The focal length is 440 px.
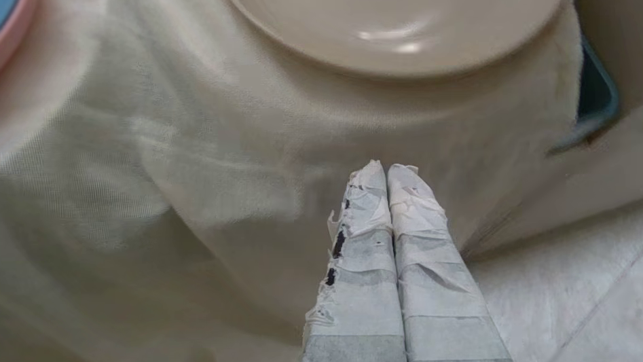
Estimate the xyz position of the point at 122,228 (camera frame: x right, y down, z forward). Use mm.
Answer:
(-95, 23, 217)

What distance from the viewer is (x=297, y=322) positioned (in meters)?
0.344

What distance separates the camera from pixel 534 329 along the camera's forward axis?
0.635 metres

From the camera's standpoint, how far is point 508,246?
2.221ft

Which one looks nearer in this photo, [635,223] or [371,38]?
[371,38]

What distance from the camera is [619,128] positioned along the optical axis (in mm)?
274

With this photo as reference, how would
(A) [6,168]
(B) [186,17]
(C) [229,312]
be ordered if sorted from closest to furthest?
(A) [6,168] → (B) [186,17] → (C) [229,312]

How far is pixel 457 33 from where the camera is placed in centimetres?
23.2

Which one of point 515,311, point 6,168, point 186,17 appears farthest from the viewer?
point 515,311

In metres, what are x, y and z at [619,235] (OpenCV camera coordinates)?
(0.496, 0.090, 0.696)

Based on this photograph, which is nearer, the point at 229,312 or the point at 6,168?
the point at 6,168

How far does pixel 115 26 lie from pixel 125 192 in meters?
0.080

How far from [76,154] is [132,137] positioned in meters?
0.025

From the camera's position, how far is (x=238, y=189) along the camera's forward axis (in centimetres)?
22.3

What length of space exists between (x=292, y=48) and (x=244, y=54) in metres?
0.025

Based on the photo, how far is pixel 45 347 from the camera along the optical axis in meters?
0.240

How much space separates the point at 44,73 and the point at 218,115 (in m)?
0.076

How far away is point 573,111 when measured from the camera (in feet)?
0.778

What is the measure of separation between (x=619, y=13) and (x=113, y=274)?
12.46 inches

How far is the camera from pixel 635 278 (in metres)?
0.670

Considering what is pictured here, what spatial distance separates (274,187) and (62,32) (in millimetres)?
120

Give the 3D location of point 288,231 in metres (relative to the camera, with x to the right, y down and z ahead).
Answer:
(-0.017, 0.027, 0.237)

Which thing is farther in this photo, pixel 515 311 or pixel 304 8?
pixel 515 311
